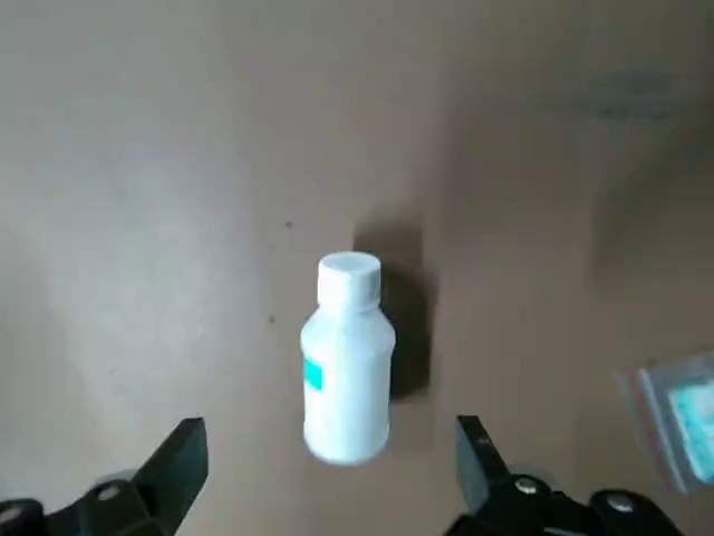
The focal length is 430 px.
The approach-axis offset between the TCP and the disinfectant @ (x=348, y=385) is 4.4 centimeters.
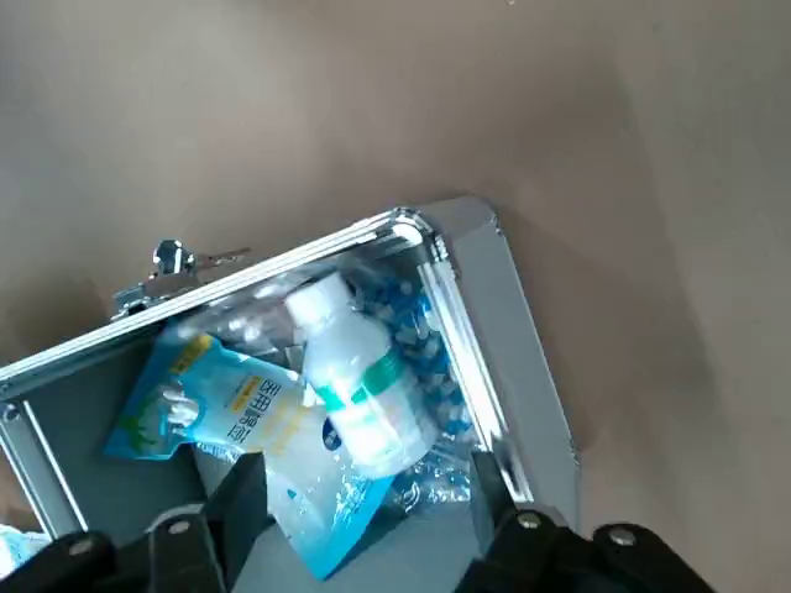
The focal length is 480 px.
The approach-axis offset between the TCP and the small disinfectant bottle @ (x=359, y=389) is 6.0 centimeters.
